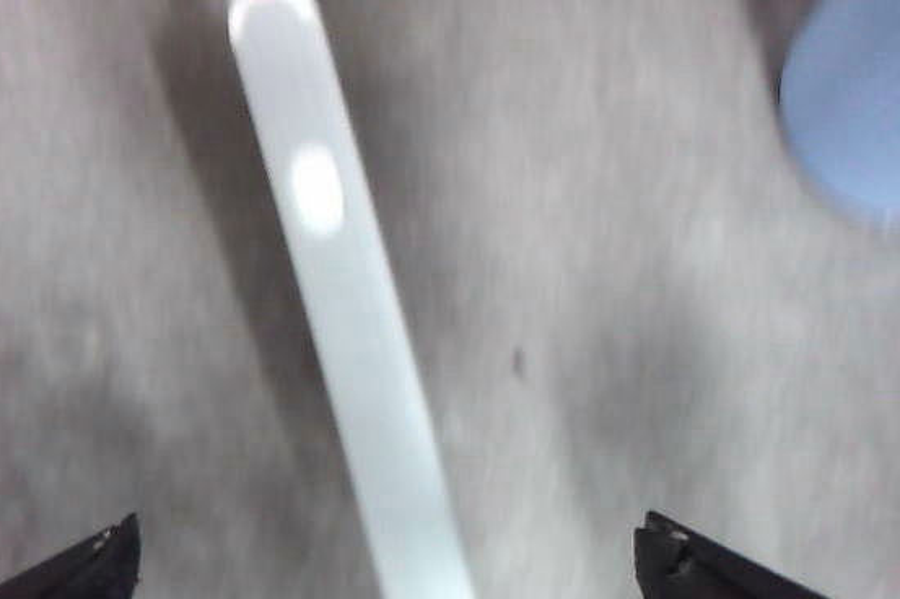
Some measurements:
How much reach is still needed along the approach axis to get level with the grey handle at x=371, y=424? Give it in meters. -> 0.023 meters forward.
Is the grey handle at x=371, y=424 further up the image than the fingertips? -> Yes.
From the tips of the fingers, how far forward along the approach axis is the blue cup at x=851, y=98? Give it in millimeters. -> About 42 millimeters.
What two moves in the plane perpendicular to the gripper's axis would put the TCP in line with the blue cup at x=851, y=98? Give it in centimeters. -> You'd move 9.1 centimeters right and 7.5 centimeters up.
